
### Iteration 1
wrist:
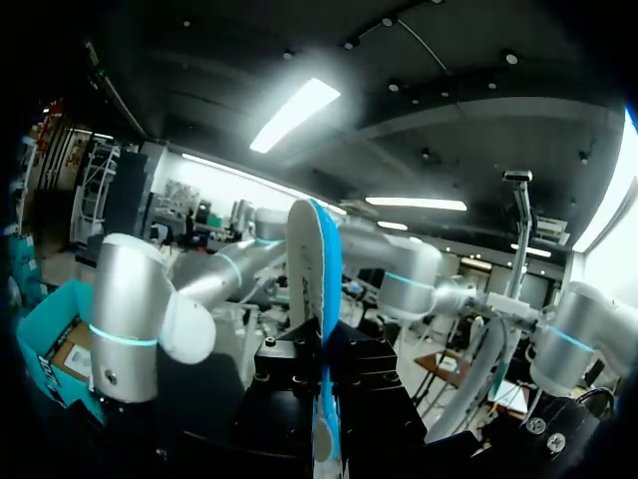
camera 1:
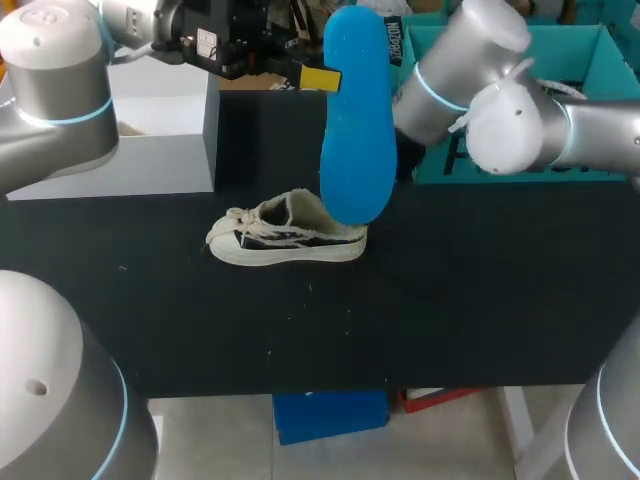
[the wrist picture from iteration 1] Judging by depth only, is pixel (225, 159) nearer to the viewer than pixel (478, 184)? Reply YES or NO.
NO

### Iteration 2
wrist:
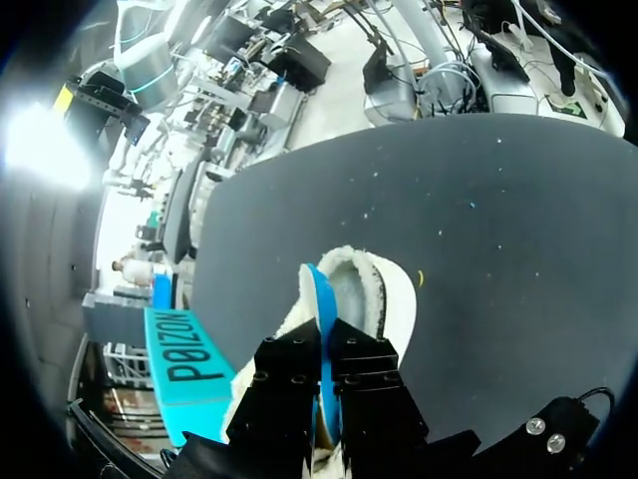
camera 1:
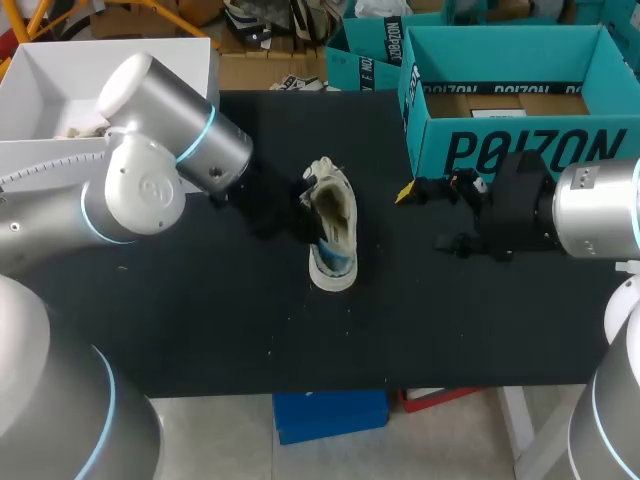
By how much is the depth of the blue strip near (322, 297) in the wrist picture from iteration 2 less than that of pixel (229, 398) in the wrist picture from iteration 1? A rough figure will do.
0.3 metres
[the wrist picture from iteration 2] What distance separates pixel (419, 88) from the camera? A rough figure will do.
about 0.6 metres
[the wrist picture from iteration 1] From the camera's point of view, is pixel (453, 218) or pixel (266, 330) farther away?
pixel (453, 218)
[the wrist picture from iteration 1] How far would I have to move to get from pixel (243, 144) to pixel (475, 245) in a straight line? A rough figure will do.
about 6.2 metres
